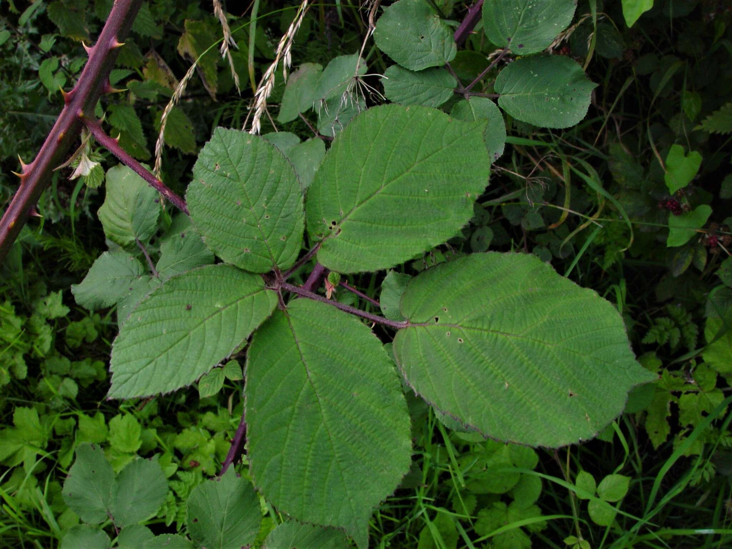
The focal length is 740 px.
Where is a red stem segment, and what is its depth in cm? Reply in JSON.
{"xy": [342, 307], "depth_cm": 23.5}
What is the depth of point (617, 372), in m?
0.216
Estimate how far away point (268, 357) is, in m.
0.222
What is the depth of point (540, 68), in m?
0.276
